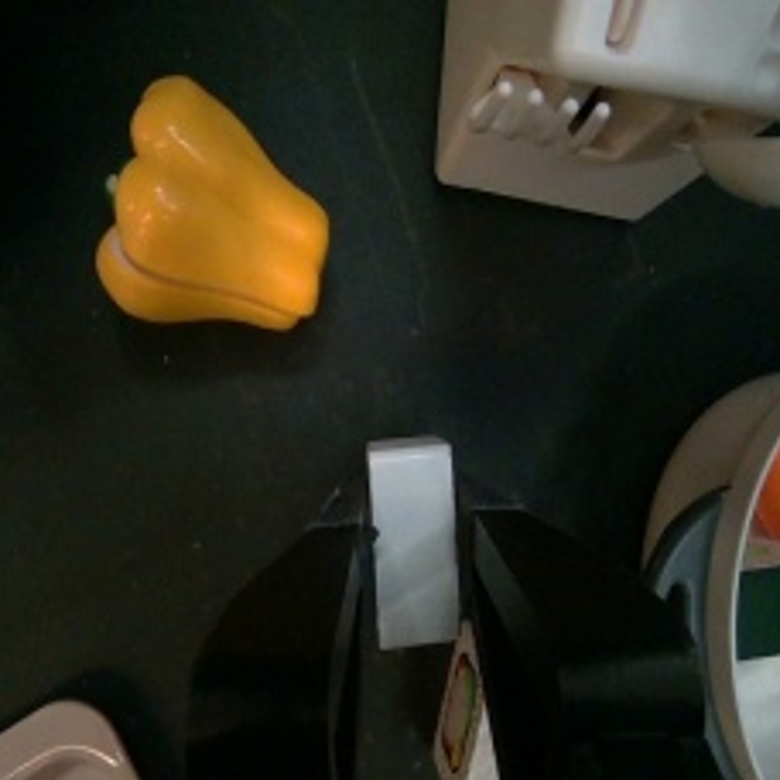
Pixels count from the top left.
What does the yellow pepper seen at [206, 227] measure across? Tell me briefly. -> Close to 5.4 centimetres.
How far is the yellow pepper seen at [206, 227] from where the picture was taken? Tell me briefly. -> Around 13.8 centimetres.
